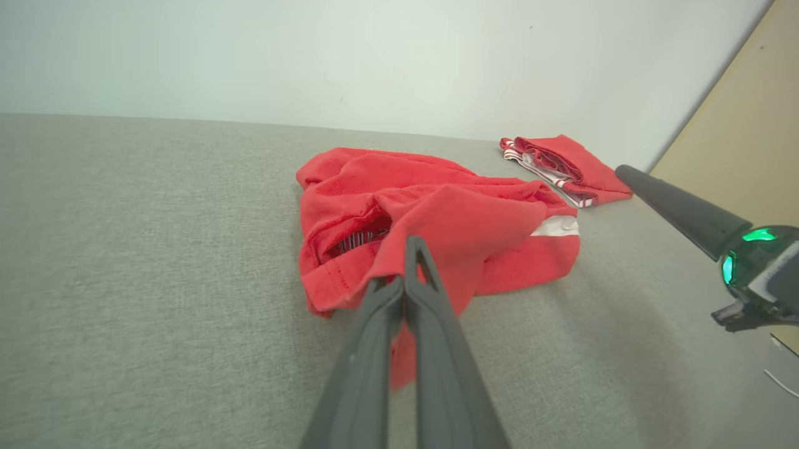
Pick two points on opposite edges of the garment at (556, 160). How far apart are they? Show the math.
Real size ~ 17.0 cm
Edges: (522, 137), (615, 200)
Size in the image = sqrt((615 - 522)**2 + (200 - 137)**2) = 112 px
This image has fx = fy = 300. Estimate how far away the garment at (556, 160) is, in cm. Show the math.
Distance from the camera = focal length * real size / size in the image = 300 * 17.0 / 112 = 45.5 cm
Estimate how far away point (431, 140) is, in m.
0.48
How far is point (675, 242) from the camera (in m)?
0.42
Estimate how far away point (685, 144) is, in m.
1.03
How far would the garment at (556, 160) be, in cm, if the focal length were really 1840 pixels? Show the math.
Distance from the camera = focal length * real size / size in the image = 1840 * 17.0 / 112 = 279.3 cm
